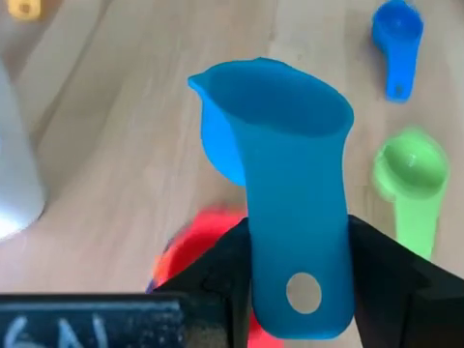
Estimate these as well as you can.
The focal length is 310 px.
Measure how far the dark blue cup @ (396, 34) is from the gripper's fingertips. Use centimetres. Digits only.
Answer:
35.3
What is the forward (approach-axis) distance from the jaw tips to the bowl @ (266, 107) (centimetres)? Digits only.
Answer:
2.0
What's the horizontal offset of the bowl @ (266, 107) from the tool tip in this view (centimetres)?
Answer:
left: 0.9
Is moving up or moving down in the wrist cam view what aims the gripper at the bowl @ (266, 107)?
Answer:
up
